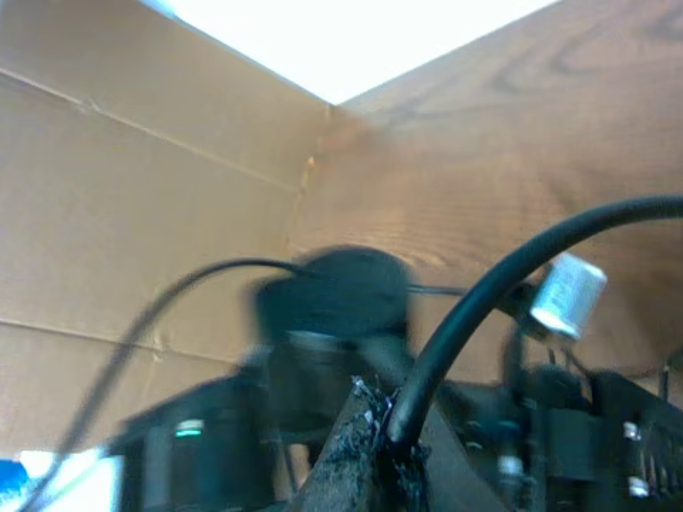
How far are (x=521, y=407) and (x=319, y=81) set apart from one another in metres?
0.88

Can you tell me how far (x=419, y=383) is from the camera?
0.08m

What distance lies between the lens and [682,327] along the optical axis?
31.7 centimetres

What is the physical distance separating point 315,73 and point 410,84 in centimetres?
24.6

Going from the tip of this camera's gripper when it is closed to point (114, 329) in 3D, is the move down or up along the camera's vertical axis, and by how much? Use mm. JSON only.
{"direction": "down", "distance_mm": 96}

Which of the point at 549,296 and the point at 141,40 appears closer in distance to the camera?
the point at 549,296

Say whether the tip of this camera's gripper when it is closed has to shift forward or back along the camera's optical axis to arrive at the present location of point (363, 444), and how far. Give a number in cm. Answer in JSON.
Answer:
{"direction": "back", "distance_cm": 2.6}

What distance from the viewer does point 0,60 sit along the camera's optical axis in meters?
0.75

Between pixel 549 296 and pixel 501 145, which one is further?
pixel 501 145

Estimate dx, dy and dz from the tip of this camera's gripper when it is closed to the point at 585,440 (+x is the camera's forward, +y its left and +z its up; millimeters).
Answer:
(75, -86, -37)

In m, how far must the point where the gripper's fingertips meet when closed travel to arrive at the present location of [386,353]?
0.07

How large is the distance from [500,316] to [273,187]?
0.64 meters

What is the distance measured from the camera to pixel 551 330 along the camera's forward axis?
8.53 inches

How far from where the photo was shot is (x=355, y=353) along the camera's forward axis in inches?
6.82

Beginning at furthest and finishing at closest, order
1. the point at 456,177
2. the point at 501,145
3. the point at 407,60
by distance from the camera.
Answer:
the point at 407,60
the point at 456,177
the point at 501,145

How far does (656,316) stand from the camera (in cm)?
33.4

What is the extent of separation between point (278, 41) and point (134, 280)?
50.9cm

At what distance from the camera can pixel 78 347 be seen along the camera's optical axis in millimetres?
829

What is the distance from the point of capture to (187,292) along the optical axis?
2.990 ft

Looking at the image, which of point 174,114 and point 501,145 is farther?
point 174,114

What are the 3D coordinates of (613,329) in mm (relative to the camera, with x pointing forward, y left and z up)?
(359, -223, -60)

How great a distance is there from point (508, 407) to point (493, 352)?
10.87 inches

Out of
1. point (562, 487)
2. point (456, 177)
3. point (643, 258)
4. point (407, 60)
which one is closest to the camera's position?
point (562, 487)

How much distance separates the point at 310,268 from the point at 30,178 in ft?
2.52

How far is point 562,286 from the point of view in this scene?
22.0 centimetres

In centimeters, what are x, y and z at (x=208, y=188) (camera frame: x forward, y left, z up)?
(91.6, 25.5, 13.1)

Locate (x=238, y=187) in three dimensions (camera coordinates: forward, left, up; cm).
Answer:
(94.5, 20.4, 13.8)
